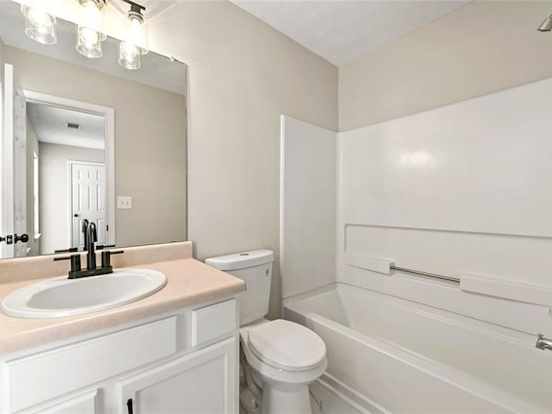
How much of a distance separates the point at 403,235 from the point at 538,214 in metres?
0.74

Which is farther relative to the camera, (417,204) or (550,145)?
(417,204)

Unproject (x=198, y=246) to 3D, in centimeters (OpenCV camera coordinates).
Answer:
(-46, 23, 151)

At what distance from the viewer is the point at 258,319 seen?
1615mm

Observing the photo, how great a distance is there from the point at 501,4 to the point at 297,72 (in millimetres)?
1289

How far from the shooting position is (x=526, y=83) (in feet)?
4.81

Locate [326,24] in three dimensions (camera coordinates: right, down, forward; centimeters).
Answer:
(36, -131, 183)

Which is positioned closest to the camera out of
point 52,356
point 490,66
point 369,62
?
point 52,356

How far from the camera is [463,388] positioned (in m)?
1.11

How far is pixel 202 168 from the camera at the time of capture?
60.0 inches

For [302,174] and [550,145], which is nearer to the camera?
[550,145]

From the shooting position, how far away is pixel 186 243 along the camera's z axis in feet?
4.69

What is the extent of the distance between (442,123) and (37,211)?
234cm

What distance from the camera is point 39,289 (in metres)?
0.89

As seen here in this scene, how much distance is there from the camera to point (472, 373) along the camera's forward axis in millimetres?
1543

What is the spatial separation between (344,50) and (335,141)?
743 millimetres

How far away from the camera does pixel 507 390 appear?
56.1 inches

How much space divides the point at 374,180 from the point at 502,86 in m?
0.94

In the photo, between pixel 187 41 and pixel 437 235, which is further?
pixel 437 235

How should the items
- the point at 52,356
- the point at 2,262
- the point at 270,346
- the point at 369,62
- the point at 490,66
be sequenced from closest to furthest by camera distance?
the point at 52,356 → the point at 2,262 → the point at 270,346 → the point at 490,66 → the point at 369,62

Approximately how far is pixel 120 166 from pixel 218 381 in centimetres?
108

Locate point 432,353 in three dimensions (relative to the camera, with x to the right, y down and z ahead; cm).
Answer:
(106, 99, 173)

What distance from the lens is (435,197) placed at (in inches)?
70.3
